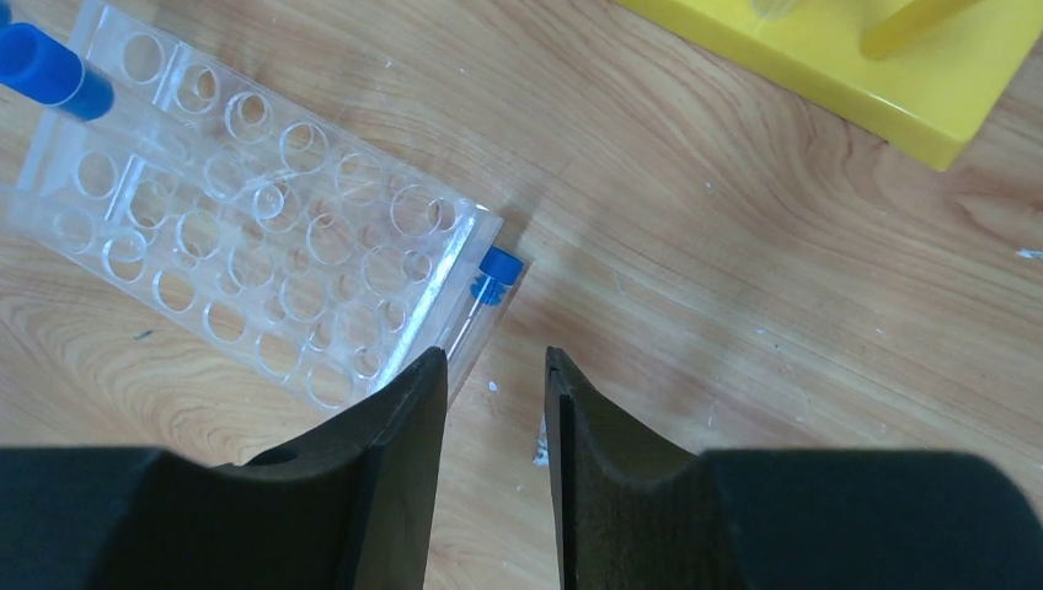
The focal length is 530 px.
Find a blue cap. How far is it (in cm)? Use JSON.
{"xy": [44, 73], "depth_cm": 10.0}
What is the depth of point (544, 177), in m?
0.173
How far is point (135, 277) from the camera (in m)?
0.196
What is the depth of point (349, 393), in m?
0.189
